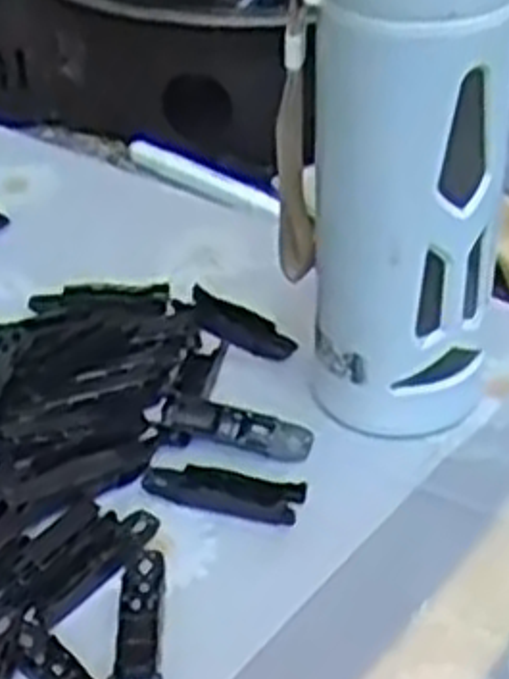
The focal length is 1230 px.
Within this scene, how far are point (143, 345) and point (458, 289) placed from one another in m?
0.147

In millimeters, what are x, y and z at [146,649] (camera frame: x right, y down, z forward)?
(-38, 107, 418)

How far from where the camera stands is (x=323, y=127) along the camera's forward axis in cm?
45.7

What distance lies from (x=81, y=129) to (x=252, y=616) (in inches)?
23.02

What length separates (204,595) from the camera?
1.450 ft

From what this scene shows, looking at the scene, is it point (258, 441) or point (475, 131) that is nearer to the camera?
point (475, 131)

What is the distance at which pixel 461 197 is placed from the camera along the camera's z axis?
448 millimetres

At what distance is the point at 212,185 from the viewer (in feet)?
2.819

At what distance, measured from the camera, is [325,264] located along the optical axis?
19.25 inches

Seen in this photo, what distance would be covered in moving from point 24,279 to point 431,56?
0.271 metres

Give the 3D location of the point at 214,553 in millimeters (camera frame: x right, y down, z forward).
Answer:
(-15, 80, 459)

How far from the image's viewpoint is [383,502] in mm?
480

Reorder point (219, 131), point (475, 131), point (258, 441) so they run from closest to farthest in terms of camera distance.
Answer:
point (475, 131) < point (258, 441) < point (219, 131)

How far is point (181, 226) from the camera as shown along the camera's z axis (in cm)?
64.6

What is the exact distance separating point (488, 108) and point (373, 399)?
0.121 m

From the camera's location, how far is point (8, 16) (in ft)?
2.976

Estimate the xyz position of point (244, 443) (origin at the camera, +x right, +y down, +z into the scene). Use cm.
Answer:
(-0.4, 4.2, 50.2)

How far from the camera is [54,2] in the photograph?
2.895 feet

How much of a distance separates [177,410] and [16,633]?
12.3 cm

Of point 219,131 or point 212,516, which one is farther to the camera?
point 219,131

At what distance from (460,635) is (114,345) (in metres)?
0.208

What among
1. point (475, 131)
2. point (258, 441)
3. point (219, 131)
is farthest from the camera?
point (219, 131)

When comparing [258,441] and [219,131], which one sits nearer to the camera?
[258,441]
